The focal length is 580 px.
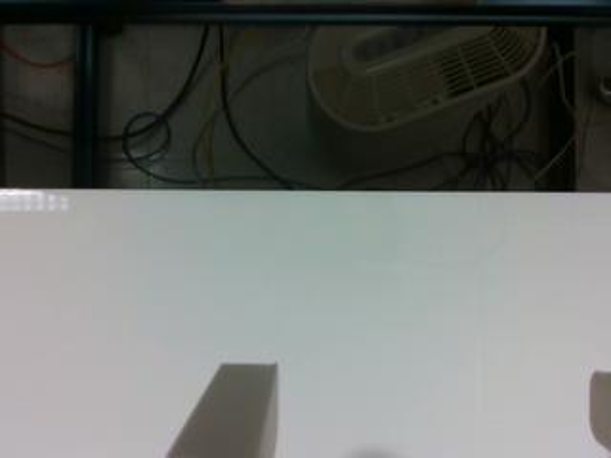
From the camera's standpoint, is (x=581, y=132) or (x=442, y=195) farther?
(x=581, y=132)

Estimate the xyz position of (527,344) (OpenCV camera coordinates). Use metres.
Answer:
(0.169, 0.089, 0.450)

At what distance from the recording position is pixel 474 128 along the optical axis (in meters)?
1.397

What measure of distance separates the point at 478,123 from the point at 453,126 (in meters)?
0.261

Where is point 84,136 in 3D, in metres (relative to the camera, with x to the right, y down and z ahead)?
(-0.529, -0.219, 1.407)

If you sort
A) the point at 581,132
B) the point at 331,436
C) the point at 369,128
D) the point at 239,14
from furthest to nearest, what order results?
1. the point at 581,132
2. the point at 369,128
3. the point at 239,14
4. the point at 331,436

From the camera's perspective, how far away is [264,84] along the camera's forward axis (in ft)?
4.680

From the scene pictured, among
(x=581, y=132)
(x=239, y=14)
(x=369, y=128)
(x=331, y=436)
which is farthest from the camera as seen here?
(x=581, y=132)

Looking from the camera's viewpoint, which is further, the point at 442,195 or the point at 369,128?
the point at 369,128

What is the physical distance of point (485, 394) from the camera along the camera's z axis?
1.472 ft

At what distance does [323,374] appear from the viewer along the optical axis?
45.0 centimetres

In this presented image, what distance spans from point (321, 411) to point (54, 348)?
0.691 ft

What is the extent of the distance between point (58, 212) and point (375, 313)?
257 millimetres

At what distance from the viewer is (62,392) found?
452mm

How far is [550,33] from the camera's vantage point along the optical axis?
4.581 ft

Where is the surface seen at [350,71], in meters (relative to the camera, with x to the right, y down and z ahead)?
(0.073, -0.260, 0.975)

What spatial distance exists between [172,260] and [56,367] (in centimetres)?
12.0

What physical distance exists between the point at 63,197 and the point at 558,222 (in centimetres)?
38.2

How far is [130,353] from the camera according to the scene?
17.81 inches

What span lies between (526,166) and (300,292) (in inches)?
43.01

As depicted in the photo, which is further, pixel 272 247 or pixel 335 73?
pixel 335 73

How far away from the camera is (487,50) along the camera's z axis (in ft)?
3.221

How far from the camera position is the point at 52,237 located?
45.6 cm
